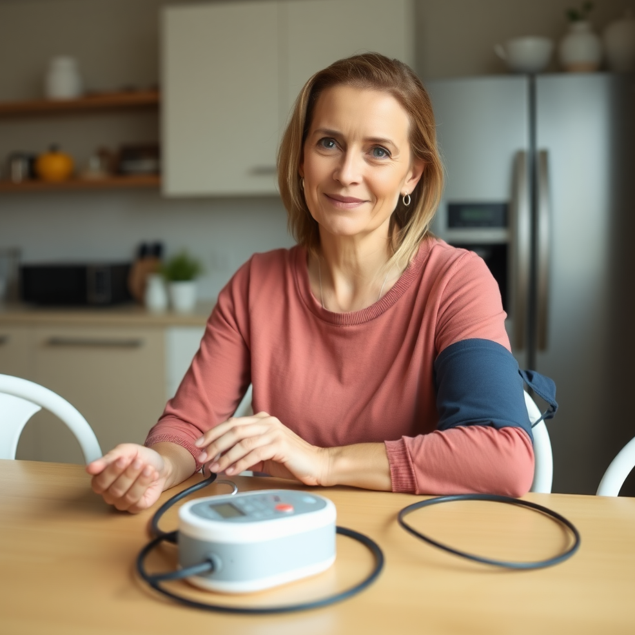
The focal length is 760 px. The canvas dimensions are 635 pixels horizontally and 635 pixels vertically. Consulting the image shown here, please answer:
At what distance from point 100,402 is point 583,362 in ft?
6.21

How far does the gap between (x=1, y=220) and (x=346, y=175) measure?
305 cm

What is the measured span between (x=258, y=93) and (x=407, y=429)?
2.17 meters

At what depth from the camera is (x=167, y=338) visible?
2947 millimetres

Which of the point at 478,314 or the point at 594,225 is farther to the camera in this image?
the point at 594,225

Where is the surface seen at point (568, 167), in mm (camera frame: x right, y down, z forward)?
(920, -547, 2759)

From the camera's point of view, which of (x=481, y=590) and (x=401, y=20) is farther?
(x=401, y=20)

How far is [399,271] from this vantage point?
131 cm

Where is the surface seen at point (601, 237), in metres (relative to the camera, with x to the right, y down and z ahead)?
(1.04, -0.29, 2.78)

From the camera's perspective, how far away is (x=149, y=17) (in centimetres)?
353

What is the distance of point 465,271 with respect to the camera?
4.07ft

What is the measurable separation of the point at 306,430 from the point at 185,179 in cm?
211

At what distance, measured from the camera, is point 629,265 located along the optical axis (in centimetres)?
279

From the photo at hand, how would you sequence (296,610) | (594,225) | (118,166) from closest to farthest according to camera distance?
(296,610) → (594,225) → (118,166)

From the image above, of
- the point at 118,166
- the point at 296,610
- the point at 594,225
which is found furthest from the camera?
the point at 118,166

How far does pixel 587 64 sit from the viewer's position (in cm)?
288

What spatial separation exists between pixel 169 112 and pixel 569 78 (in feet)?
5.23

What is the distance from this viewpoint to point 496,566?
720 millimetres

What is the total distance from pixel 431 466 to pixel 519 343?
6.40 ft

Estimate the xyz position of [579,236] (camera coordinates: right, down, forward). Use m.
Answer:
(0.97, -0.30, 2.78)

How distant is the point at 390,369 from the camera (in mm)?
1248

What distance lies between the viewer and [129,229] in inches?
144

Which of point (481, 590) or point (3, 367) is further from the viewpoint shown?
point (3, 367)
